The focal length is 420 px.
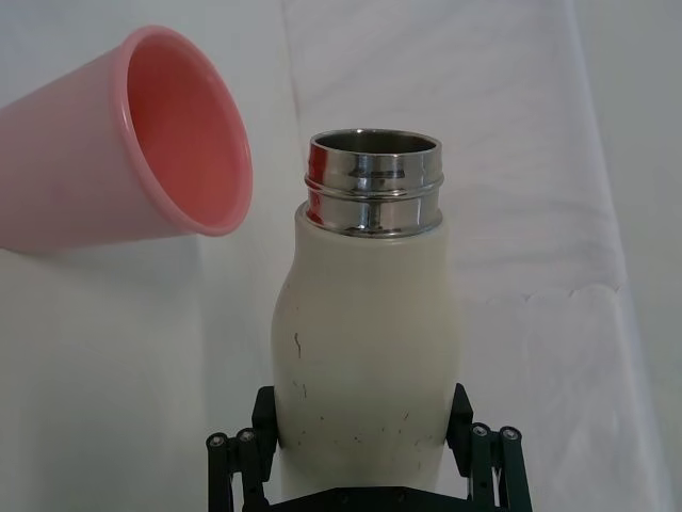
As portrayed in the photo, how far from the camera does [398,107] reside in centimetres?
44.3

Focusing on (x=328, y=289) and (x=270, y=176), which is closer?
(x=328, y=289)

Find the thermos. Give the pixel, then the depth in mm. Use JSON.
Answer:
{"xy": [368, 332], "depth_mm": 121}

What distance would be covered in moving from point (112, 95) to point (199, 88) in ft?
0.17

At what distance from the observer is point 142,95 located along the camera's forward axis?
0.15 m

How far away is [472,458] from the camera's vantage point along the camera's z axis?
141 millimetres

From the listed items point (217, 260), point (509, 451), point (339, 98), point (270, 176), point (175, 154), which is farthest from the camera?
point (339, 98)

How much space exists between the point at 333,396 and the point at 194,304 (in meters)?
0.15

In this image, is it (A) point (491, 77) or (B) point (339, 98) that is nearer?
(A) point (491, 77)

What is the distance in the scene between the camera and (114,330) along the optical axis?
7.67 inches

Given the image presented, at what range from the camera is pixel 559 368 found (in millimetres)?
391

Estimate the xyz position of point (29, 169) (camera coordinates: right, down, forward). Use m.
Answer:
(-0.095, -0.028, 0.125)

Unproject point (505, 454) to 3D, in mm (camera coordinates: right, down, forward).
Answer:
(54, 65, 141)

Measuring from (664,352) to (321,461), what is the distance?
414 mm

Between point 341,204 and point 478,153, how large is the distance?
1.130 ft

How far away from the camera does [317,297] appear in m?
0.12

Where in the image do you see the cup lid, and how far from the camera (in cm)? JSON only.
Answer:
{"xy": [129, 140], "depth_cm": 11.0}

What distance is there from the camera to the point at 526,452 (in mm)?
399

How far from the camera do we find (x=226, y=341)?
277 mm
